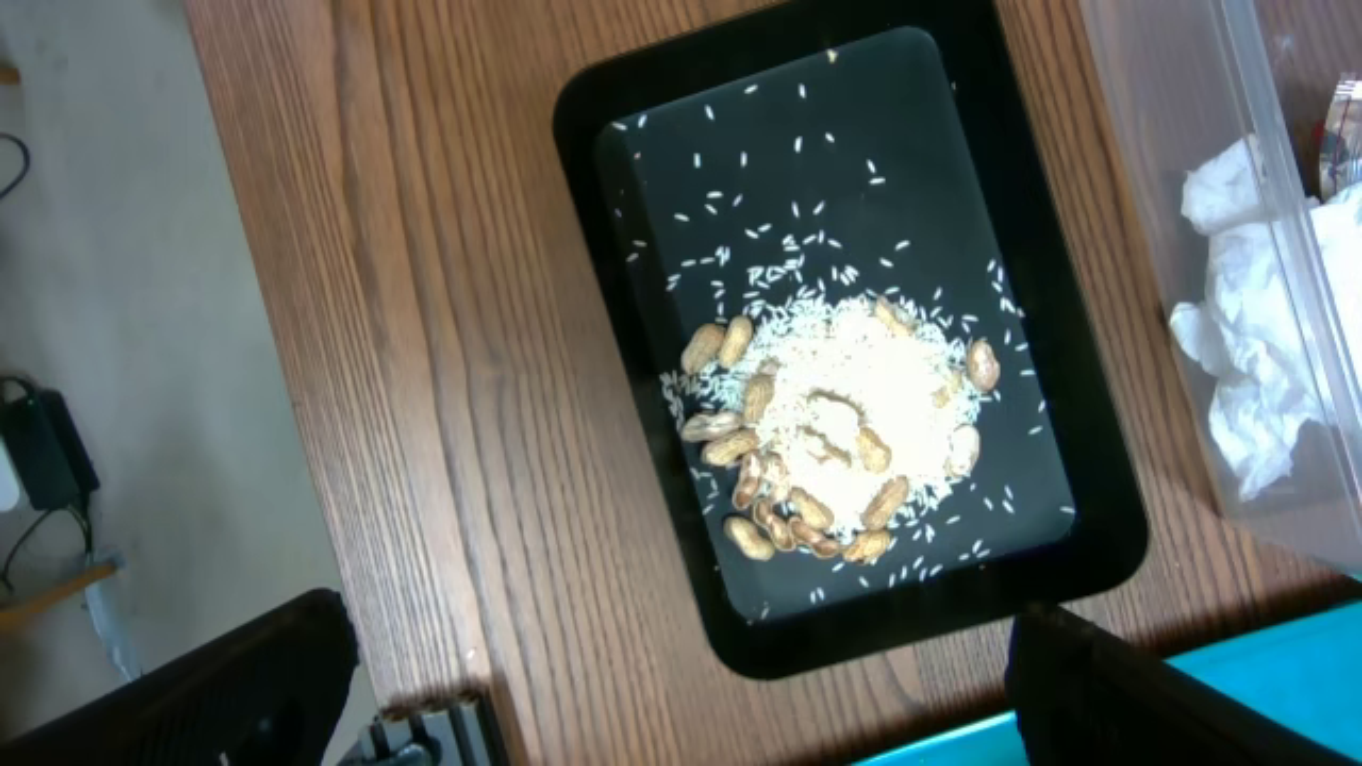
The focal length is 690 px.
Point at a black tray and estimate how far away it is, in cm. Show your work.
Pixel: (924, 54)
Endpoints: (634, 390), (1068, 259)
Span in pixels = sqrt((1068 - 634)^2 + (390 - 259)^2) = 453 px
True span ≈ 19.2 cm
Distance = focal length * true span / span in pixels = 690 * 19.2 / 453 = 29.2 cm
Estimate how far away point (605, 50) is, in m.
0.33
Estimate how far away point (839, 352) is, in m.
0.32
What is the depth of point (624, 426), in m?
0.33
